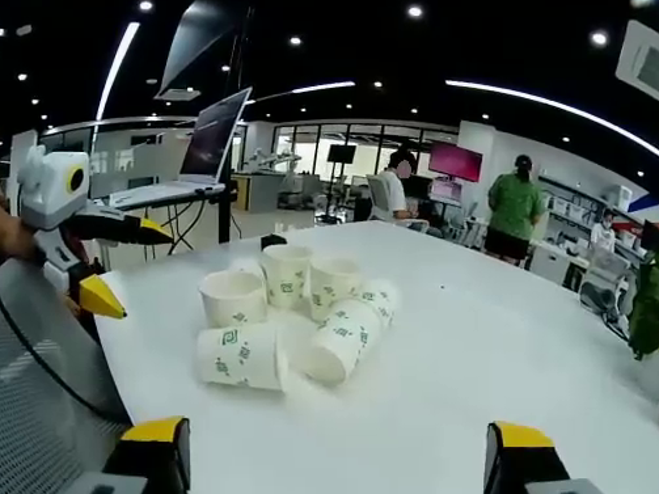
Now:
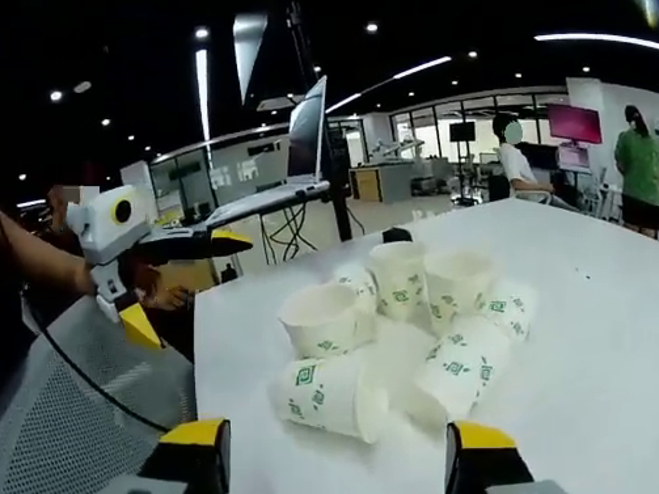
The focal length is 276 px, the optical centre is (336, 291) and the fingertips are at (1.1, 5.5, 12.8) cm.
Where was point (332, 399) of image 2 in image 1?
[255, 353]
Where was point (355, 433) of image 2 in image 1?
[276, 383]
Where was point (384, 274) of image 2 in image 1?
[274, 269]
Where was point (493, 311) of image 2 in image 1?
[365, 299]
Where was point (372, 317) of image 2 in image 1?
[264, 302]
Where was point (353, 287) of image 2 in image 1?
[255, 275]
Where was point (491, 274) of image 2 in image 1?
[364, 273]
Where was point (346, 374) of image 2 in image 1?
[265, 335]
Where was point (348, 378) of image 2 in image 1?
[267, 339]
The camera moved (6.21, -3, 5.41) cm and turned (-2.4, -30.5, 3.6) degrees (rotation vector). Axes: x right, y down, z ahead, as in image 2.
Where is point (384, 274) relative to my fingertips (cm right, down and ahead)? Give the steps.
In image 1: (274, 269)
Lens distortion: small
With the camera's turn undone = (274, 269) rotated by (2.4, 30.5, -3.6) degrees = (423, 256)
Parallax in x = 423 − 384 = 39 px
Pixels from centre = 423 − 336 = 87 px
Depth = (focal length × move right − pixels from centre × move ahead) ÷ parallax = (276 × 6.21 − 87 × 5.41) ÷ 39 = (1713.96 − 470.67) ÷ 39 = 1243.29 ÷ 39 = 31.9 cm
Right of the camera = (x − centre x) × depth ÷ focal length = (384 − 336) × 31.9 ÷ 276 = 5.5 cm
Down from the camera = (y − centre y) × depth ÷ focal length = (274 − 291) × 31.9 ÷ 276 = -2.0 cm
From the fingertips = (right, down, depth) − fingertips = (5.5, -2.0, 31.9) − (1.1, 5.5, 12.8) = (4.4, -7.5, 19.1) cm
Is that point where the fingertips would close? no
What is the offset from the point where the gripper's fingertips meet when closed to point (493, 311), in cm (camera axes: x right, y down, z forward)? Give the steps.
In image 1: (365, 299)
Lens distortion: too large to triangulate
Depth ≈ 23.0 cm
Right of the camera ≈ 14.8 cm
Down from the camera ≈ 1.8 cm
From the fingertips = (right, down, depth) − fingertips = (14.8, 1.8, 23.0) − (1.1, 5.5, 12.8) = (13.7, -3.7, 10.2) cm
Is that point where the fingertips would close? no
